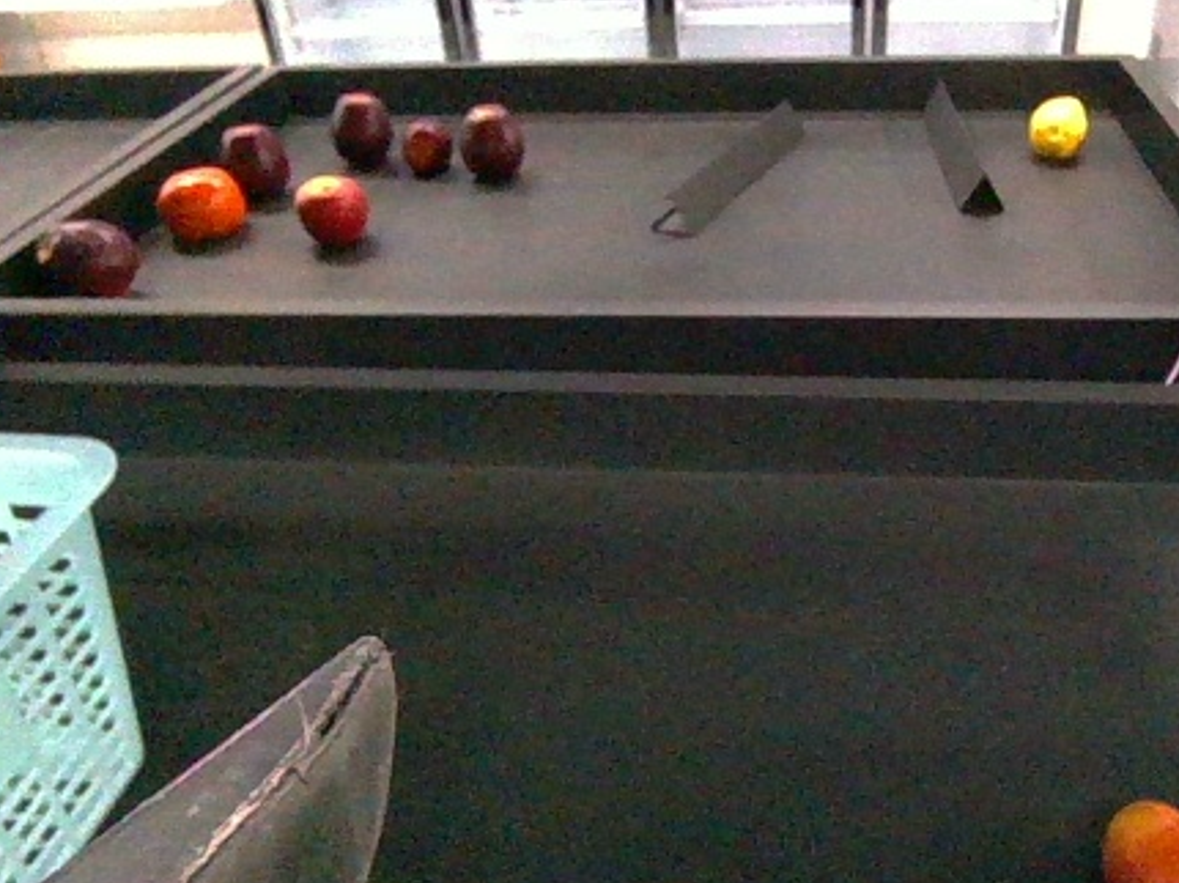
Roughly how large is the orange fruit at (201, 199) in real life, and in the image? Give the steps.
Actual size ≈ 8.1 cm
Endpoints: (201, 168), (201, 242)
Size in pixels = 242 − 168 = 74 px
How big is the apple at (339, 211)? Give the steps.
Actual size ≈ 7.3 cm
Endpoints: (297, 211), (368, 211)
Size in pixels = 368 − 297 = 71 px
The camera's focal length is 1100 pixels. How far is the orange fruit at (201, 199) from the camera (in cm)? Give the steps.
Distance from the camera = focal length × actual size / size in pixels = 1100 × 8.1 / 74 = 120.4 cm
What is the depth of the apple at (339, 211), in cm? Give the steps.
Distance from the camera = focal length × actual size / size in pixels = 1100 × 7.3 / 71 = 113.1 cm
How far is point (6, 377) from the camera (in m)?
0.841
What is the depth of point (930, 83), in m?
1.443
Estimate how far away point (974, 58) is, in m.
1.427
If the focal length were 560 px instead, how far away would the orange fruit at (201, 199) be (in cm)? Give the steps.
Distance from the camera = focal length × actual size / size in pixels = 560 × 8.1 / 74 = 61.3 cm
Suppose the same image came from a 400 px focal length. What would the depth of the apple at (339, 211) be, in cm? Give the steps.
Distance from the camera = focal length × actual size / size in pixels = 400 × 7.3 / 71 = 41.1 cm
